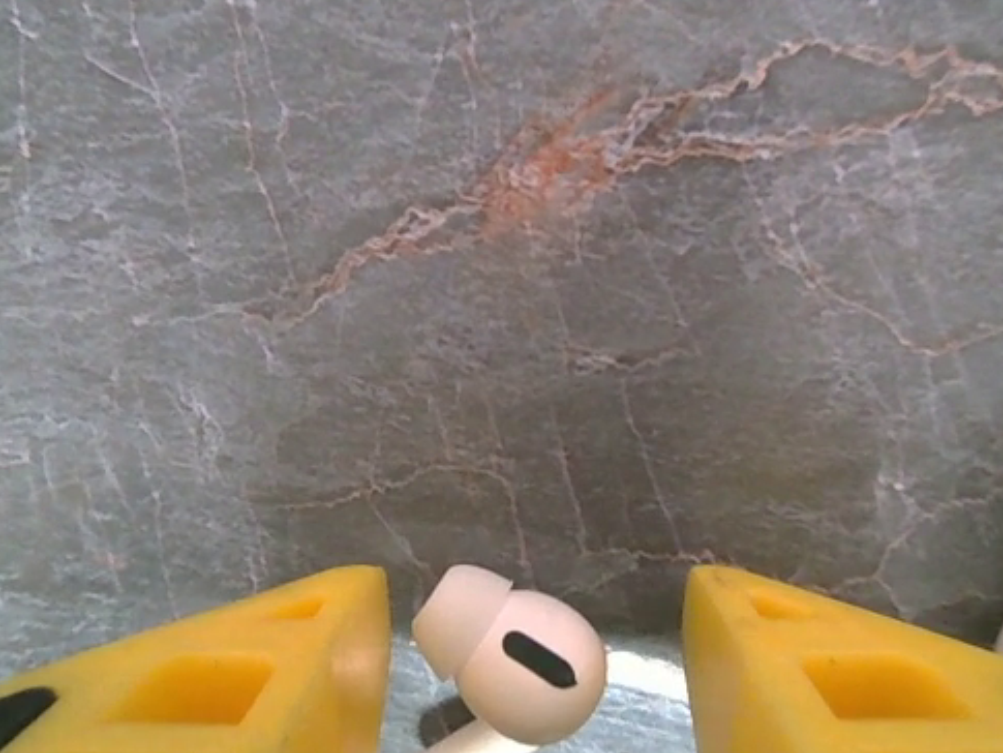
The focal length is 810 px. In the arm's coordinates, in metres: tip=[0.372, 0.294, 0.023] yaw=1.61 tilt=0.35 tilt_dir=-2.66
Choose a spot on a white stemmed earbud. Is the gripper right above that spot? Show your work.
White stemmed earbud: pixel (522, 656)
Going straight down, the gripper lands at: (536, 601)
Error right in the picture: about 0.000 m
Error up in the picture: about -0.001 m
Picture right, in the arm's axes = (cos(yaw), sin(yaw)) = (cos(1.61), sin(1.61)) = (-0.039, 0.999)
Picture up, in the arm's axes = (-sin(yaw), cos(yaw)) = (-0.999, -0.039)
Move = error right * picture right + error up * picture up = 0.000 * (-0.039, 0.999) + (-0.001) * (-0.999, -0.039) = (0.001, 0.000) m
Goal = tip + move = (0.372, 0.294) + (0.001, 0.000) = (0.373, 0.294) m
Distance to move = sqrt(0.001^2 + 0.000^2) = 0.001 m
Lined up (within 0.02 m)? 0.001 < 0.02, so yes
